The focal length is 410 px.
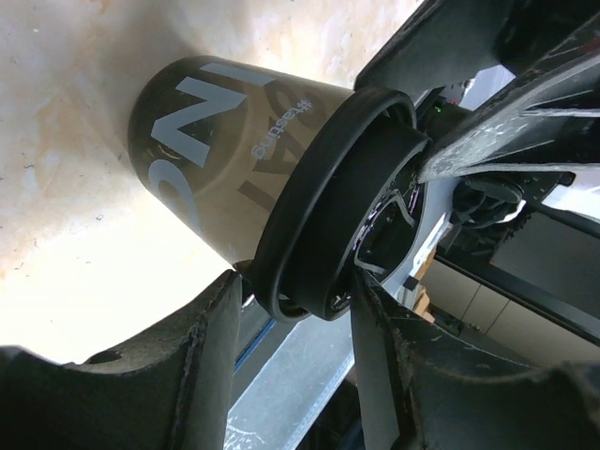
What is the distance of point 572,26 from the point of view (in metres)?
0.15

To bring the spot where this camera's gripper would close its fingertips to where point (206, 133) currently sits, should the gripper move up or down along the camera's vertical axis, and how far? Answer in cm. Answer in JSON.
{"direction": "up", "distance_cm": 5.0}

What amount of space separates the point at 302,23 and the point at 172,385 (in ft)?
0.68

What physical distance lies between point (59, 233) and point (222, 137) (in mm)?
84

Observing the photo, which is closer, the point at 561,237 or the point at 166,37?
the point at 166,37

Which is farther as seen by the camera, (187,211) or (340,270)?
(187,211)

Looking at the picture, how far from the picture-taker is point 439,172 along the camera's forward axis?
13.6 centimetres

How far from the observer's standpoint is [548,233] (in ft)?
13.77

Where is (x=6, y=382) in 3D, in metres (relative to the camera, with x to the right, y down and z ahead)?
(-0.025, 0.013, 0.033)

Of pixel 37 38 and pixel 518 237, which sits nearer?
pixel 37 38

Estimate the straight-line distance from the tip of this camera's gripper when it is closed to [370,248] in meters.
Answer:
0.03

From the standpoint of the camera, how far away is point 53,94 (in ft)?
0.44

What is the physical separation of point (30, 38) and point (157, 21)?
0.05 metres

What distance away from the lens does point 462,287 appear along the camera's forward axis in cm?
431.1

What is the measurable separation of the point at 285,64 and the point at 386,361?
18.6 centimetres

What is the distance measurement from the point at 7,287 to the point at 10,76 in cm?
8.1

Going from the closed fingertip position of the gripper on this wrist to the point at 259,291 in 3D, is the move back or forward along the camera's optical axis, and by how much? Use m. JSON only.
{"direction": "back", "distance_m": 0.026}

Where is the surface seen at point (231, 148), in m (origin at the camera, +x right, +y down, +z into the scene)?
(-0.022, -0.024, 0.129)

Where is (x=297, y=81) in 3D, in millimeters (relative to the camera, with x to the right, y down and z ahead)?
(-1, -50, 140)

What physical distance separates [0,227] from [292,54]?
0.16 m

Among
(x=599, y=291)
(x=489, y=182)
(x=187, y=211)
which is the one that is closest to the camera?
(x=187, y=211)

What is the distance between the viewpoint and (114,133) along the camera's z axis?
16.0 centimetres

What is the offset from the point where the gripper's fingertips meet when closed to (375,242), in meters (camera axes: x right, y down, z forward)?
(0.031, -0.013, 0.005)

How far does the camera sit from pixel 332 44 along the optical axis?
25.4 centimetres

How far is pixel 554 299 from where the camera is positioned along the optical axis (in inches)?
159.95

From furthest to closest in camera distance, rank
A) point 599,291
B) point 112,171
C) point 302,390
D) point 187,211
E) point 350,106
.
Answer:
point 599,291 > point 302,390 > point 112,171 > point 187,211 > point 350,106

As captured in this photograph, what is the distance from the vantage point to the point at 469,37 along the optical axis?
15.4cm
